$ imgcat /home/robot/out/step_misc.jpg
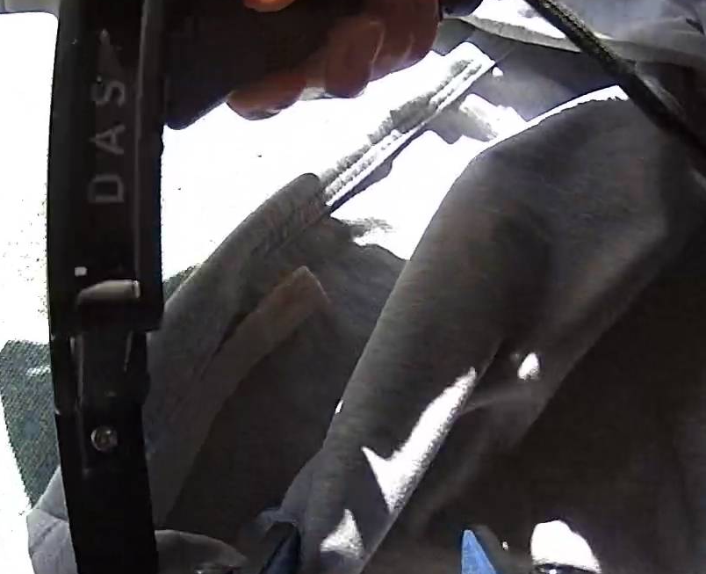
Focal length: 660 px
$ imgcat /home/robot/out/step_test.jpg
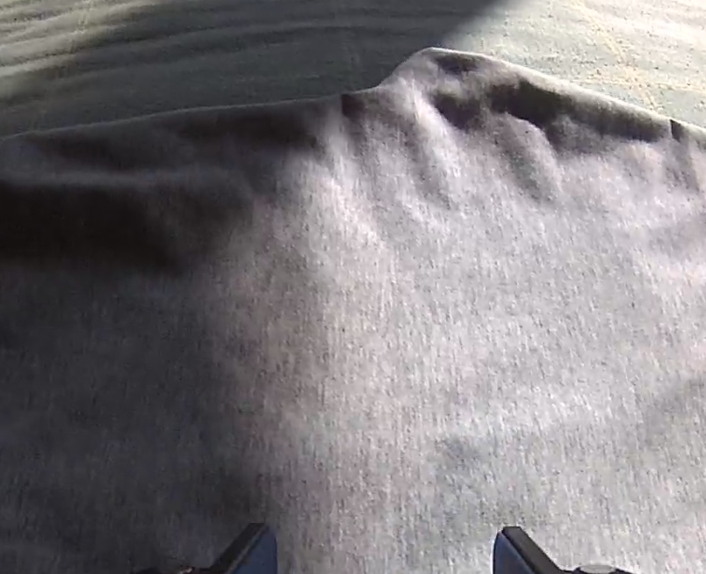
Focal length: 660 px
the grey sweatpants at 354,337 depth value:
21.5 cm
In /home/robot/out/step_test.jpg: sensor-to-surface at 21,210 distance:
23.8 cm
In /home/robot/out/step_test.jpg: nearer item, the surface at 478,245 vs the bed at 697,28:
the surface at 478,245
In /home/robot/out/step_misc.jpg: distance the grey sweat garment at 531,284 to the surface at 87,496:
13.6 cm
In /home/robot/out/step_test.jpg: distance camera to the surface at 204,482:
17.8 cm
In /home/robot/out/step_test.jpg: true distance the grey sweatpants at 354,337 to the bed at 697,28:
36.7 cm
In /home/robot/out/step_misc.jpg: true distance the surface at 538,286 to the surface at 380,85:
11.9 cm
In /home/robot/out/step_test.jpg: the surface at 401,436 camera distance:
19.3 cm
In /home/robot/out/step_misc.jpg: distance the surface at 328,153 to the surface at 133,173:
14.2 cm
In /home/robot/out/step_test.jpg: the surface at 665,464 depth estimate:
19.2 cm
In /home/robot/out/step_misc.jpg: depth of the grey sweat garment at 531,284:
19.0 cm
